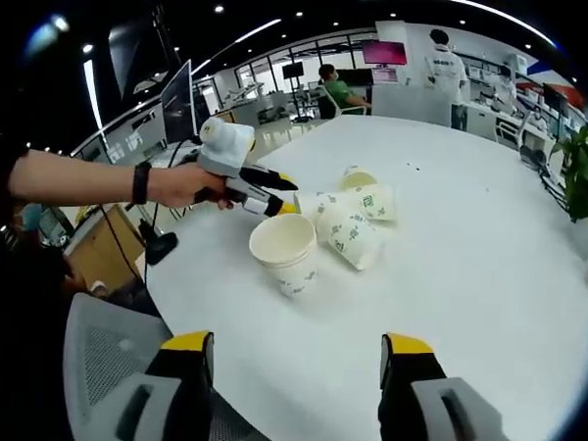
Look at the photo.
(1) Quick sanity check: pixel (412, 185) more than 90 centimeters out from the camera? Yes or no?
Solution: No
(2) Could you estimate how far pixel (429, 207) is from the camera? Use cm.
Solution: 33.9 centimeters
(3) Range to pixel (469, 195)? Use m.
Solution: 0.338 meters
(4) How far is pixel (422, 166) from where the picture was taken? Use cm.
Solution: 46.3 centimeters
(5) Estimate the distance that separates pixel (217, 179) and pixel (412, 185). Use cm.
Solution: 39.4 centimeters
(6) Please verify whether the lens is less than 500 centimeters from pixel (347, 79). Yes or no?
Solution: Yes
